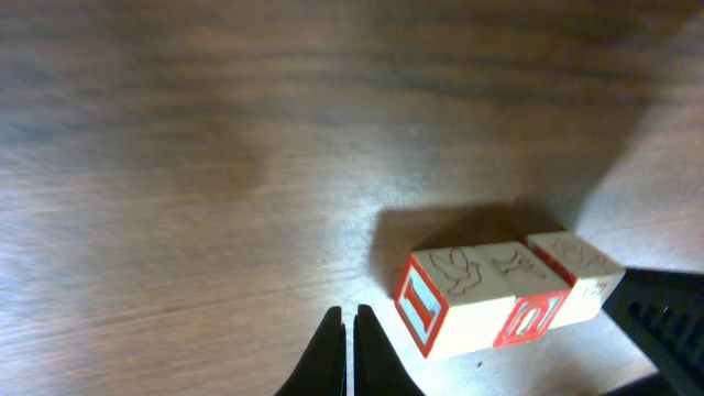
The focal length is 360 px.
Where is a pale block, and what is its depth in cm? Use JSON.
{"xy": [585, 267], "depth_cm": 15.0}
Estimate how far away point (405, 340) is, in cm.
17.7
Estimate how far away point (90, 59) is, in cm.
7.7
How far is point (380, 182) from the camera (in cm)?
12.0
